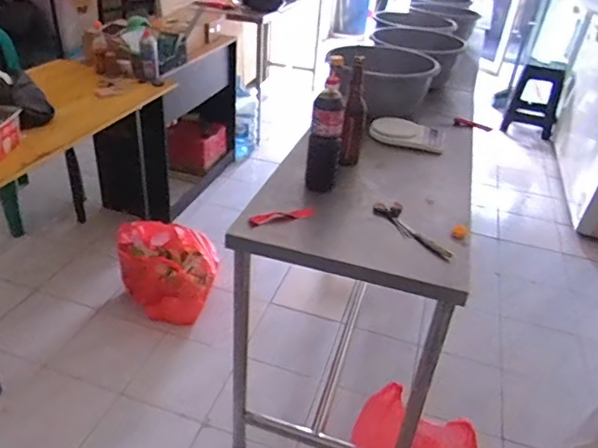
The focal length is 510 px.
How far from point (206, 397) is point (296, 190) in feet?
3.459

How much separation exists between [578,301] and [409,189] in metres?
1.473

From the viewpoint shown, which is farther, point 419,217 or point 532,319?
point 532,319

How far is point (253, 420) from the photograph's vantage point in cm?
141.0

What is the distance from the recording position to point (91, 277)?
2160mm

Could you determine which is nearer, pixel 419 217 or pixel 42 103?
pixel 419 217

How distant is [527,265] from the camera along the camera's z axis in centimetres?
248.3

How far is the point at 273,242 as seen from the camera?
3.483 feet

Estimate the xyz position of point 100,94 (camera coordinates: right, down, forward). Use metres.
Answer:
(-0.844, -0.549, 2.116)

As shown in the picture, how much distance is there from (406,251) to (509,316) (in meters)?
1.261

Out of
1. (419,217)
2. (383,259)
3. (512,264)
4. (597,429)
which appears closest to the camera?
(383,259)

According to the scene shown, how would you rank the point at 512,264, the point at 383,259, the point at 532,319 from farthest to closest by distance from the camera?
the point at 512,264 > the point at 532,319 > the point at 383,259

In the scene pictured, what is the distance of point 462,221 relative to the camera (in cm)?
118.1

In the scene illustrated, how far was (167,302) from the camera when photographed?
6.378 ft

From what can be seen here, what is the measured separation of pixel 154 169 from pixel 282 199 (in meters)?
1.340

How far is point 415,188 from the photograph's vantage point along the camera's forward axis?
128.2 cm

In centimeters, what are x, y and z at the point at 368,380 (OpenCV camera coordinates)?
(25.8, 58.4, 190.6)

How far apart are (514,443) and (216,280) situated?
1151 millimetres

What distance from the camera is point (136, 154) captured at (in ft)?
7.675

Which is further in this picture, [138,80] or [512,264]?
[512,264]

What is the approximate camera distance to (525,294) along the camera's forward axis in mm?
2276

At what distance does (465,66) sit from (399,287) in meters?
1.394

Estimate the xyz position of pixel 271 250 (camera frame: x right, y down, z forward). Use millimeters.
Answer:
(-58, 55, 1060)
